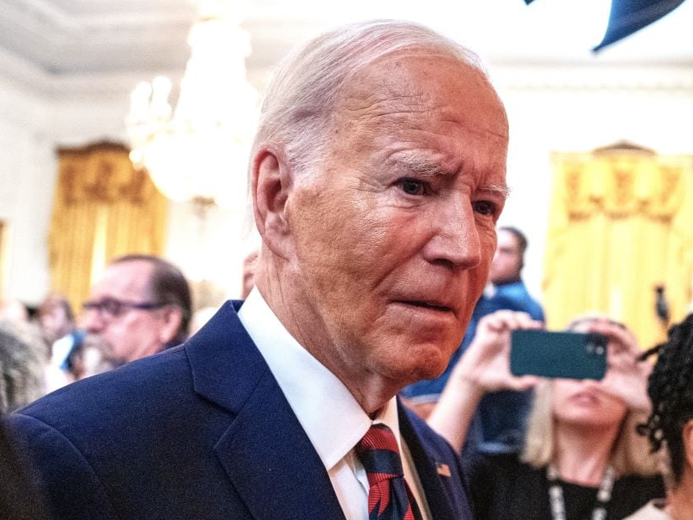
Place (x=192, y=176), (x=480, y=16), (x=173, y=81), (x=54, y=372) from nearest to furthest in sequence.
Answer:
(x=54, y=372)
(x=192, y=176)
(x=480, y=16)
(x=173, y=81)

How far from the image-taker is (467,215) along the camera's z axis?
4.31 feet

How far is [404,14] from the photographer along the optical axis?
12.1 m

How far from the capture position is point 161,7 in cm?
1278

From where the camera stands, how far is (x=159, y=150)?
32.4 ft

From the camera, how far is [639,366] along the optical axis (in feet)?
10.2

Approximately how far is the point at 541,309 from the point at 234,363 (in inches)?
148

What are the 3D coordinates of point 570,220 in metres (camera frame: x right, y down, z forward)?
(2.85, -0.50, 13.31)

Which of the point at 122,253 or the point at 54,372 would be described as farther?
the point at 122,253

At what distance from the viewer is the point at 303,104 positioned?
1386 mm

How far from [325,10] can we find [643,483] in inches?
397

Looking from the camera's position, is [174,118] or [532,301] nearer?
[532,301]

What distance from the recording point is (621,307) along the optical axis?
12934 millimetres

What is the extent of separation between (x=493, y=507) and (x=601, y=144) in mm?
10673

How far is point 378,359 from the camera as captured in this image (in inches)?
51.4

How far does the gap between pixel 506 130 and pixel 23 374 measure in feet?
6.20

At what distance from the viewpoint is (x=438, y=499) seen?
155 centimetres

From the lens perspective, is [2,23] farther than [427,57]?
Yes

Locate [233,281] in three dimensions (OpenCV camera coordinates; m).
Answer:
(-1.44, 0.27, 13.49)

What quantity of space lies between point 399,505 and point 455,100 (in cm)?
53

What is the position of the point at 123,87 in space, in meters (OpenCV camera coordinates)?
(-3.14, -2.42, 15.03)

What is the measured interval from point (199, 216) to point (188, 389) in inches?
525

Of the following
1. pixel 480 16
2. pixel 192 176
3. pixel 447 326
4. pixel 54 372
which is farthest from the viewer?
pixel 480 16
